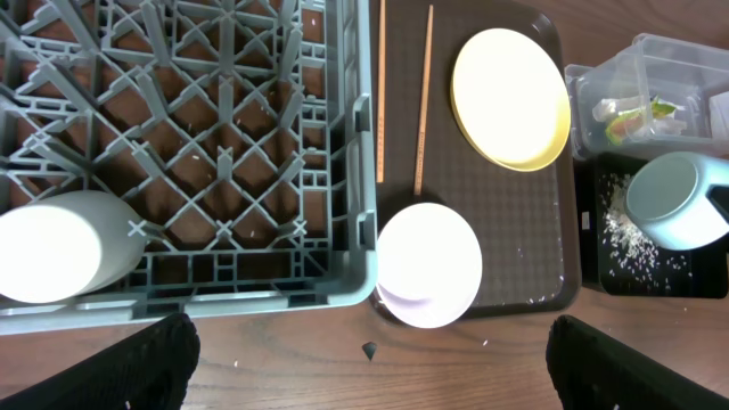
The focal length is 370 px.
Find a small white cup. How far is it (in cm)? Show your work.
Position in the image: (70, 249)
Opposite edges: (54, 197), (80, 293)
Apparent span = √((80 - 54)² + (293 - 197)²) = 99 px
Real span ≈ 6.0 cm
Distance from the camera = focal length · real span / apparent span = 370 · 6.0 / 99 = 22.4 cm
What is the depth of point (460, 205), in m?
0.43
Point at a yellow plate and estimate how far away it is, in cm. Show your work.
Position in the image: (509, 98)
Opposite edges: (510, 31), (510, 169)
Apparent span = 169 - 31 = 138 px
Real span ≈ 18.0 cm
Distance from the camera = focal length · real span / apparent span = 370 · 18.0 / 138 = 48.3 cm
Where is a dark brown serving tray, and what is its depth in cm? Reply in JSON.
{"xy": [517, 208], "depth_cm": 46.4}
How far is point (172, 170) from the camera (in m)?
0.33
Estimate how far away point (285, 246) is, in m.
0.35
